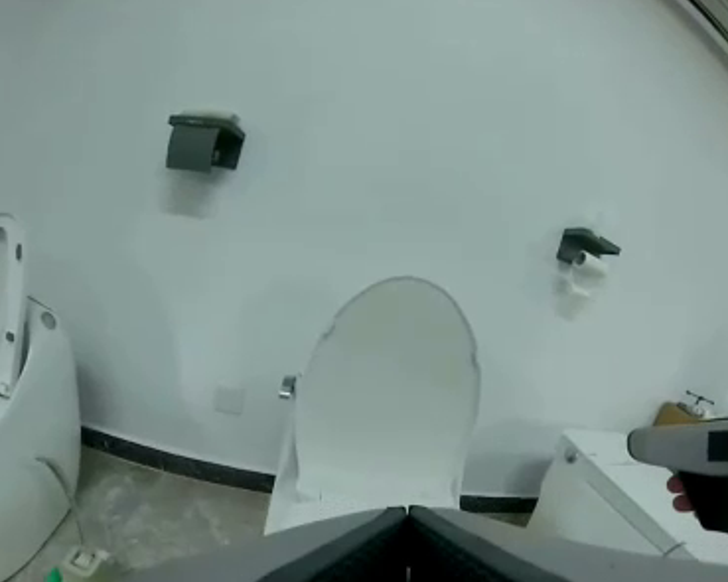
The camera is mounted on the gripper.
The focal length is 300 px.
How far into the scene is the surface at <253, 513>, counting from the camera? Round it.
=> 30 in
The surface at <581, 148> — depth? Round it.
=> 31 in
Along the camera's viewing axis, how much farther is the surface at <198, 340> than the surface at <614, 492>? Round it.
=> 14 in
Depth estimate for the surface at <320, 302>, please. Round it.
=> 32 in
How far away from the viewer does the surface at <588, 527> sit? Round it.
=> 20 in
